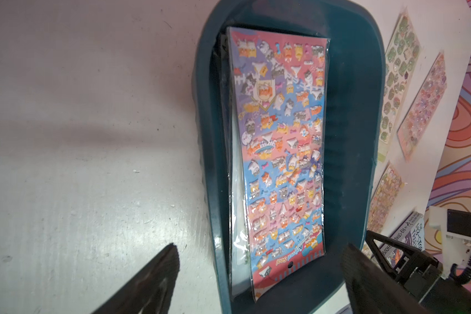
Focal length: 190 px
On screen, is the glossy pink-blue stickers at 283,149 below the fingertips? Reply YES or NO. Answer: NO.
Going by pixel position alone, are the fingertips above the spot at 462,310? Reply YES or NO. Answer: YES.
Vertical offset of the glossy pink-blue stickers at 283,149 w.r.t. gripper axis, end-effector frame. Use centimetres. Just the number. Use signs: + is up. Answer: +1.3
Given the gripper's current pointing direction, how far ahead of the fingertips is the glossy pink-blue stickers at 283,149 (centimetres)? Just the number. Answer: 8.9
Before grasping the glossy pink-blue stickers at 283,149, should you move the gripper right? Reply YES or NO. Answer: YES.
